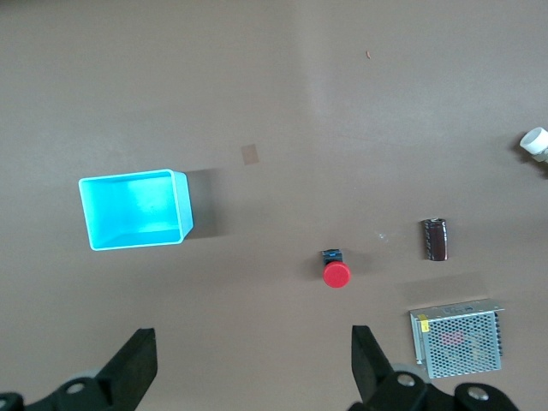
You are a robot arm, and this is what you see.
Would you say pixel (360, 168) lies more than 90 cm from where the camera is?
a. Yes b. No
b

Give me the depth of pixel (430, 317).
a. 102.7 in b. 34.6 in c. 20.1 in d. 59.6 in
c

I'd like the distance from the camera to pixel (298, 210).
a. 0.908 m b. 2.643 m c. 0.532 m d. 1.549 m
c

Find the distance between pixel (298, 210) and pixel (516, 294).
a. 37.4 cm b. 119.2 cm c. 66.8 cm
a

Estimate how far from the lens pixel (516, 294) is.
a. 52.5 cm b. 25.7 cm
a

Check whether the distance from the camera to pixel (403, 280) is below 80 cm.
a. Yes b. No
a

